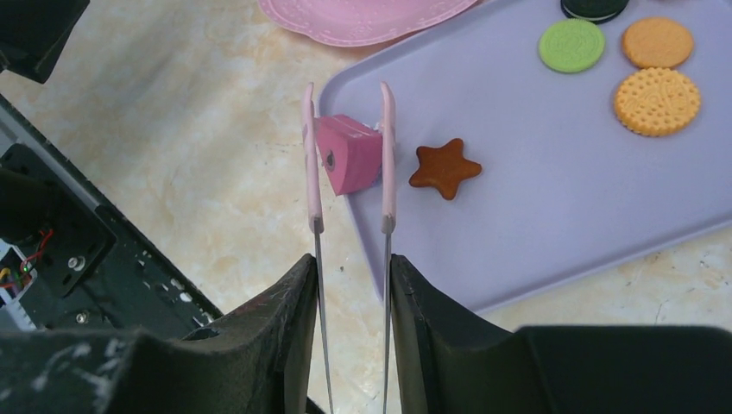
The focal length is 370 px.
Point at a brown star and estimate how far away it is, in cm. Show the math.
Position in the image: (445, 168)
Endpoints: (421, 187), (463, 146)
Size in pixels = sqrt((463 - 421)**2 + (187 - 146)**2) = 59 px
True size ~ 4.3 cm
Depth = focal length * true size / size in pixels = 370 * 4.3 / 59 = 27.0 cm
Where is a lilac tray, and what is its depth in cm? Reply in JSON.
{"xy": [590, 194], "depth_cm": 24.9}
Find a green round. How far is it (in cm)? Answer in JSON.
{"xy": [572, 39], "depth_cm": 27.4}
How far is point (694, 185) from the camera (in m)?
0.235
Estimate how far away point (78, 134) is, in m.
0.400
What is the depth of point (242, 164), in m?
0.333
